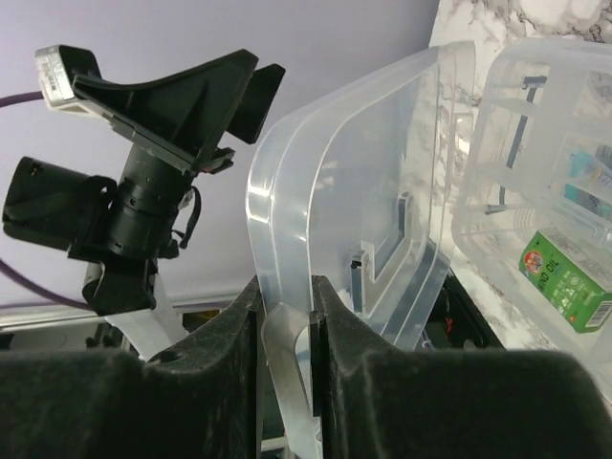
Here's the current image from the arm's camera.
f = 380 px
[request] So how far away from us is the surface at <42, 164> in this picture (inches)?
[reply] About 11in
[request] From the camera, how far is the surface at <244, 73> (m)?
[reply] About 0.25m
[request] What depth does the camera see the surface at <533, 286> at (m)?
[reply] About 0.26m
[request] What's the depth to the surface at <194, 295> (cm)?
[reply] About 83cm
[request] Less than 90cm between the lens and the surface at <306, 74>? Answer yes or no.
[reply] Yes
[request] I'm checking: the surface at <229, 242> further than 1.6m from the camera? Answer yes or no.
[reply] No
